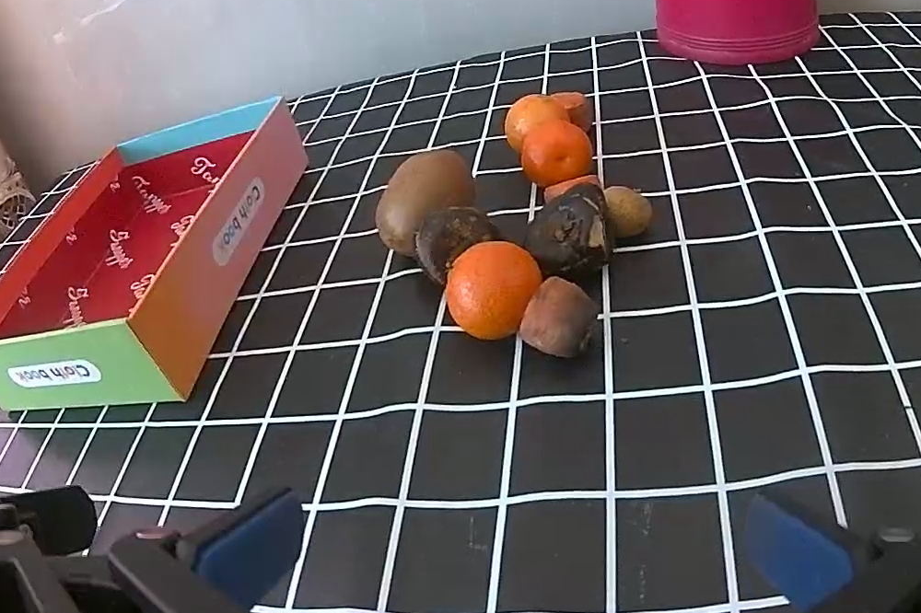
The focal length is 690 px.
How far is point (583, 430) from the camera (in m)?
0.258
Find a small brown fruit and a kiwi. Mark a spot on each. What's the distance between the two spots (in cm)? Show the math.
Small brown fruit: at (561, 317), depth ≈ 27.3 cm
Kiwi: at (423, 200), depth ≈ 33.5 cm
Difference in the image plane ≈ 8.9 cm
Depth difference = 33.5 - 27.3 = 6.2 cm
Total distance = √(difference in the image plane² + depth difference²) = √(8.9² + 6.2²) = 10.8 cm
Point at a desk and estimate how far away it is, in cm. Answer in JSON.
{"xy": [914, 306], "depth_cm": 26.6}
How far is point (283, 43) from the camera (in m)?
0.589
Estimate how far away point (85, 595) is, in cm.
7.1
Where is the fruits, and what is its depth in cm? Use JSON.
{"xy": [494, 290], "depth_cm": 28.1}
